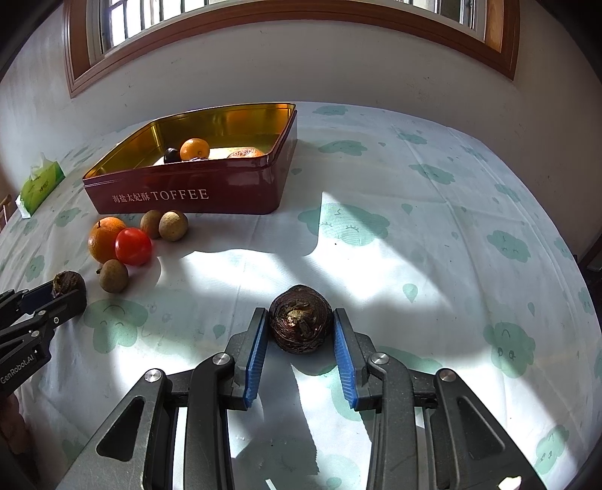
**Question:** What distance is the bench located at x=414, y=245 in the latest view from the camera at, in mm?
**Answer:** 166 millimetres

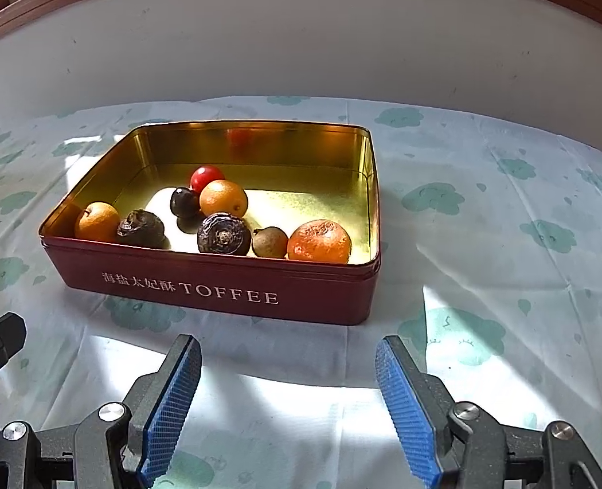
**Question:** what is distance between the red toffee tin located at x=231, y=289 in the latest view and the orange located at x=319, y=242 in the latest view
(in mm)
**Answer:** 61 millimetres

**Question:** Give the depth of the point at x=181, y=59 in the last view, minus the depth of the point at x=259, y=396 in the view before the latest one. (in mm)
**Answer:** 472 millimetres

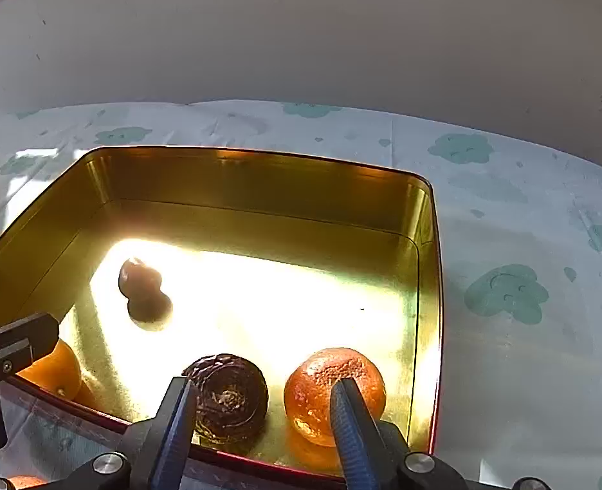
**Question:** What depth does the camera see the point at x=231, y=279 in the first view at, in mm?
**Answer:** 147 millimetres

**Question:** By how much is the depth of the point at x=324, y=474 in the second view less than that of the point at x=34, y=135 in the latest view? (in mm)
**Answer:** 260 millimetres

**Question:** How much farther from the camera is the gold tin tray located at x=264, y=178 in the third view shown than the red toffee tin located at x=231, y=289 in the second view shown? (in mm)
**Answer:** 52 millimetres

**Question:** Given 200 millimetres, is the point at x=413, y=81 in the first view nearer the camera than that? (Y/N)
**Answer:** N

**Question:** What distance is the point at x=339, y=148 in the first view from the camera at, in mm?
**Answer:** 272 millimetres

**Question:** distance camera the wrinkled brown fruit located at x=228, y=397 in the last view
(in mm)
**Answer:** 147 millimetres

